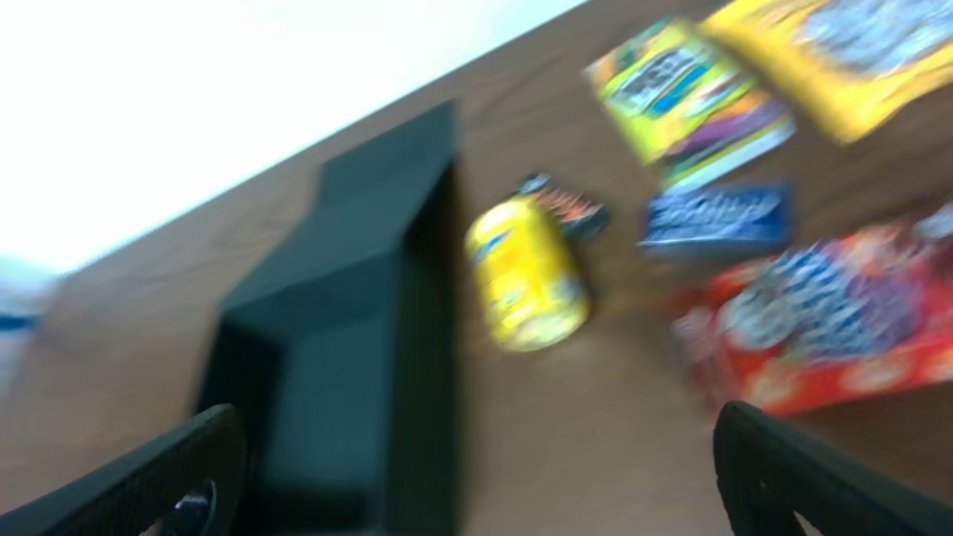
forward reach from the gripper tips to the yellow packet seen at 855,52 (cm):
26.2
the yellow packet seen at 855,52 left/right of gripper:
right
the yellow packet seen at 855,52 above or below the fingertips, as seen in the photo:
above
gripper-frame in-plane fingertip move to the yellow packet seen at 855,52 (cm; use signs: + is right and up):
24.1, 6.8
